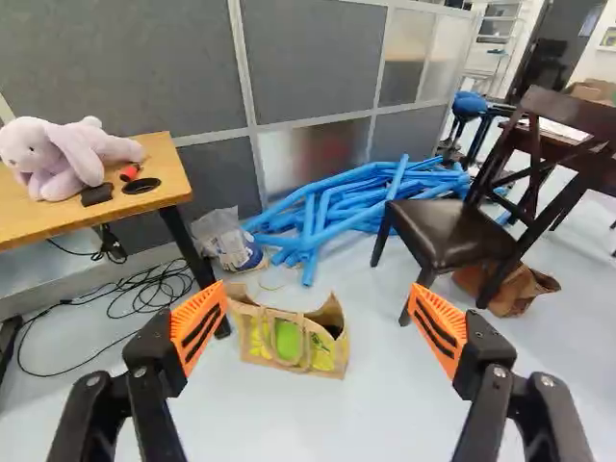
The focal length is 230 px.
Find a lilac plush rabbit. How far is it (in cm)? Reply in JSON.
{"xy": [54, 159], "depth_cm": 52.7}
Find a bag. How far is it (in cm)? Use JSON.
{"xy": [295, 342], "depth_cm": 88.0}
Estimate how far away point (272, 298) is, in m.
1.193
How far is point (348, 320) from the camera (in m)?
1.102
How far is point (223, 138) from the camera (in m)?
1.154
